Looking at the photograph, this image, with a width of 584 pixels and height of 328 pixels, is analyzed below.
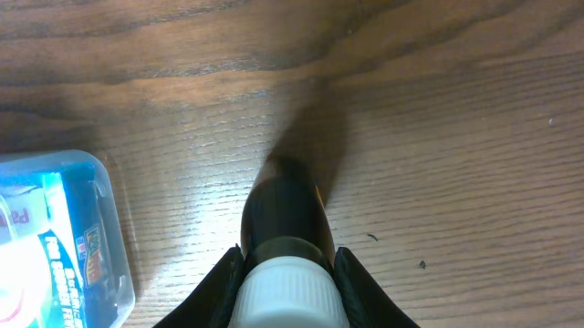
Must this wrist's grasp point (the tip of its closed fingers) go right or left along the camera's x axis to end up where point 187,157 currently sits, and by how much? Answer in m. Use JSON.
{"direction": "left", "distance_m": 0.059}

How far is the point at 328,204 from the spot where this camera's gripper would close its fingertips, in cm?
8.2

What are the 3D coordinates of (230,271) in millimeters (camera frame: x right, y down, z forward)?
(-15, 28, 76)

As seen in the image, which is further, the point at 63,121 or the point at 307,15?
the point at 63,121

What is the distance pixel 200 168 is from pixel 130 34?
0.08 m

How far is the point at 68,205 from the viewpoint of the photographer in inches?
5.87

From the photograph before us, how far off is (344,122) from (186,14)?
0.10m

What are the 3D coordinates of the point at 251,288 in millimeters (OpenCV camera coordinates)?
(-9, 30, 70)

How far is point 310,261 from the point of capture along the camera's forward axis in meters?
0.08

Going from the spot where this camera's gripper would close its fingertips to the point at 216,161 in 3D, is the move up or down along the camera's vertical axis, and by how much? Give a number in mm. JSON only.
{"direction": "up", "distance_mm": 35}

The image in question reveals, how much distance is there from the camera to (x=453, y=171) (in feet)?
0.54

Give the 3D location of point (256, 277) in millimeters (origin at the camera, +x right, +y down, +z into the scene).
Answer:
(-8, 28, 72)

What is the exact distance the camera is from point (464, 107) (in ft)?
0.51

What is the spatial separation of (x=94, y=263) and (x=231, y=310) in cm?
13.7

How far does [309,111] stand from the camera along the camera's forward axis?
0.531ft

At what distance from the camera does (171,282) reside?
19.1 cm

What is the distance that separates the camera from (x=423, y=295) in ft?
0.59

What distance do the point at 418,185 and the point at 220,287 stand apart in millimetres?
134

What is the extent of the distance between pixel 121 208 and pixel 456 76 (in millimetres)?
206

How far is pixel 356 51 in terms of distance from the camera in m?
0.15

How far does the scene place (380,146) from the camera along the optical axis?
6.43 inches

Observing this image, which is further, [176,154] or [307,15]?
[176,154]

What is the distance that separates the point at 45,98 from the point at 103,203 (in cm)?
7.0

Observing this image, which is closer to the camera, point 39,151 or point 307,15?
point 307,15

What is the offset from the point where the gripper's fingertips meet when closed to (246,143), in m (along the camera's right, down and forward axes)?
(-0.024, -0.046, 0.073)
